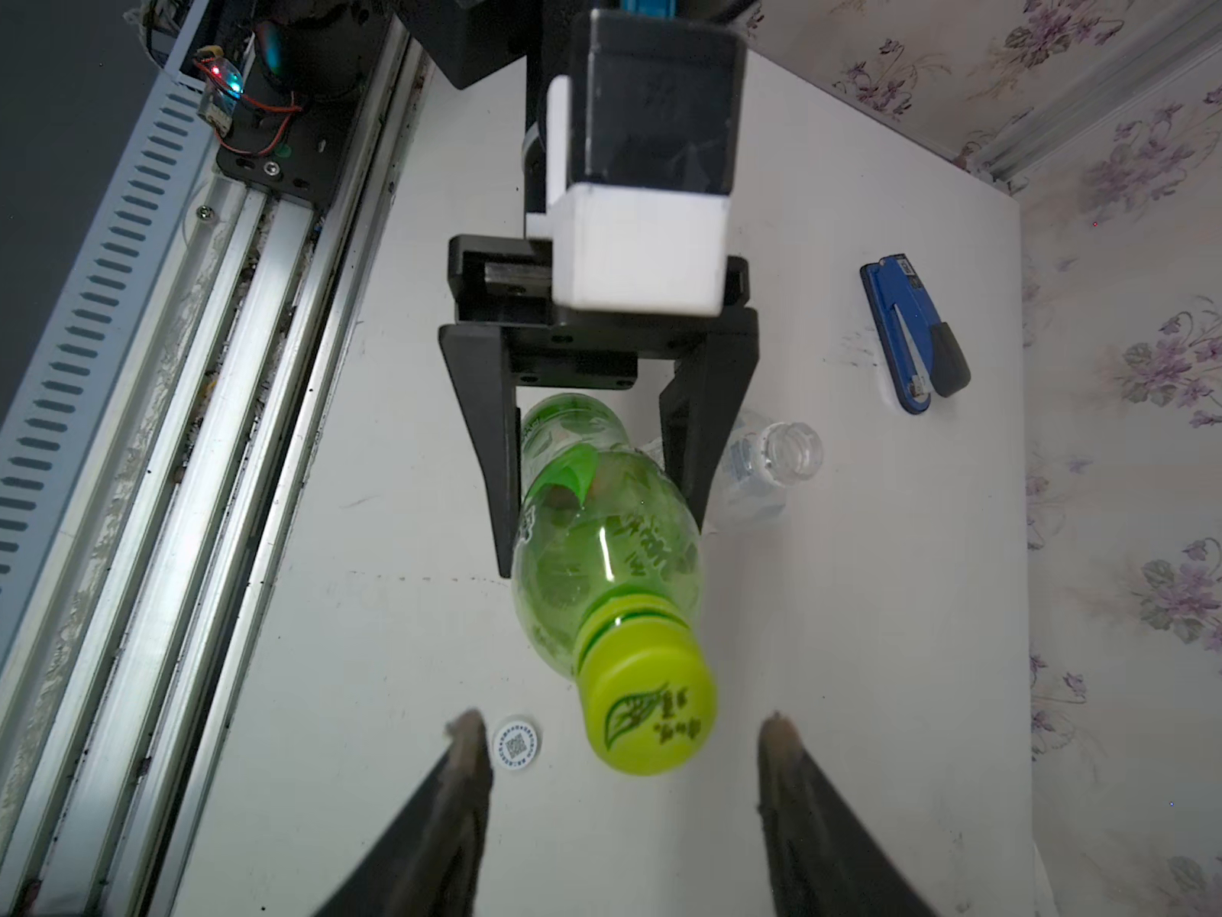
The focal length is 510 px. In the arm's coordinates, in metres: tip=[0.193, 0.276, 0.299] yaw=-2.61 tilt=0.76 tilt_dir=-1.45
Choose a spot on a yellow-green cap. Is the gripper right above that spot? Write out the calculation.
Yellow-green cap: pixel (645, 682)
Where the gripper would land: (611, 740)
Error right in the image ~ 0.006 m
Error up in the image ~ 0.009 m
Image right, in the arm's axes = (cos(yaw), sin(yaw)) = (cos(-2.61), sin(-2.61)) = (-0.862, -0.507)
Image up, in the arm's axes = (-sin(yaw), cos(yaw)) = (0.507, -0.862)
Move = error right * image right + error up * image up = 0.006 * (-0.862, -0.507) + 0.009 * (0.507, -0.862) = (-0.001, -0.011) m
Target = tip + move = (0.193, 0.276) + (-0.001, -0.011) = (0.192, 0.265) m
Distance to move = sqrt((-0.001)**2 + (-0.011)**2) = 0.011 m
Lined up (within 0.02 m)? 0.011 < 0.02, so yes
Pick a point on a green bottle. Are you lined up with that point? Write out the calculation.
Green bottle: pixel (605, 575)
Where the gripper would land: (611, 740)
Error right in the image ~ 0.006 m
Error up in the image ~ 0.029 m
Image right, in the arm's axes = (cos(yaw), sin(yaw)) = (cos(-2.61), sin(-2.61)) = (-0.862, -0.507)
Image up, in the arm's axes = (-sin(yaw), cos(yaw)) = (0.507, -0.862)
Move = error right * image right + error up * image up = 0.006 * (-0.862, -0.507) + 0.029 * (0.507, -0.862) = (0.010, -0.028) m
Target = tip + move = (0.193, 0.276) + (0.010, -0.028) = (0.203, 0.248) m
Distance to move = sqrt(0.010**2 + (-0.028)**2) = 0.030 m
Lined up (within 0.02 m)? 0.030 >= 0.02, so no
